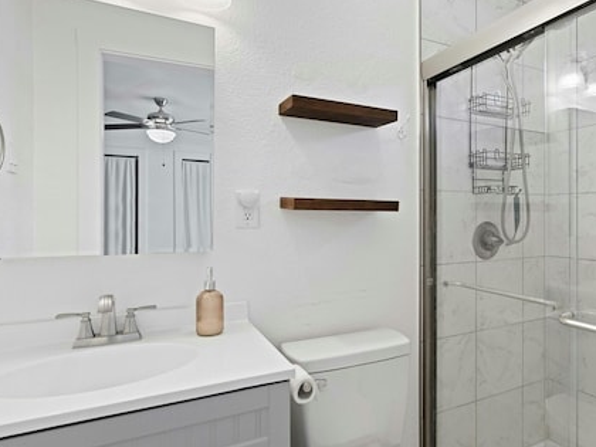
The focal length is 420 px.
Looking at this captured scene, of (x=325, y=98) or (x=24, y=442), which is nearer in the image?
(x=24, y=442)

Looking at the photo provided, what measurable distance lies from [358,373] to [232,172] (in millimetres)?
785

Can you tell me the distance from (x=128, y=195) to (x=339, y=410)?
927 mm

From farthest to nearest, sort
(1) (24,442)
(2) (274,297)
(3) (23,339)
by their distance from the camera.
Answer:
(2) (274,297), (3) (23,339), (1) (24,442)

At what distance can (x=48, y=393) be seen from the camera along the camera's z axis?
114 centimetres

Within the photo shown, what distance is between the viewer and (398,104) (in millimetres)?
1704

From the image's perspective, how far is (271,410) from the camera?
986 millimetres

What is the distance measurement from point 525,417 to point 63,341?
1559mm

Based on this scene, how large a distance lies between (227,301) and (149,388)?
523mm

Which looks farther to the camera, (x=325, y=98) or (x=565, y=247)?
(x=325, y=98)

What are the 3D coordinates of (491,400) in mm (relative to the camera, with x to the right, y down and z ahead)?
(780, 714, 1576)

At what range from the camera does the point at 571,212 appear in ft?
4.06

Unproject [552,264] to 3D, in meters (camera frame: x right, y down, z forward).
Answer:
(0.85, 0.14, 1.28)

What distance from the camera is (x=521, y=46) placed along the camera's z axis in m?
1.34

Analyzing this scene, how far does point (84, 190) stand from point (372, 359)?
1.01m

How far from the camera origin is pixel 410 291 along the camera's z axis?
172 cm

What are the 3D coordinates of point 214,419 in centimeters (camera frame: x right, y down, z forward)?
(-17, 43, 94)

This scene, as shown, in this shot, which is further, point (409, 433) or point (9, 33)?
point (409, 433)

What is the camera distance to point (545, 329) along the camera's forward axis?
132 cm

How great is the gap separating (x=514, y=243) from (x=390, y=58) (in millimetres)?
892

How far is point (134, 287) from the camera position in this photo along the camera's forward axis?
1.34m

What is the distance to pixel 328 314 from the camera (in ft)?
5.12

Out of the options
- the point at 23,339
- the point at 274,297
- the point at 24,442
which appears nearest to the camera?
the point at 24,442
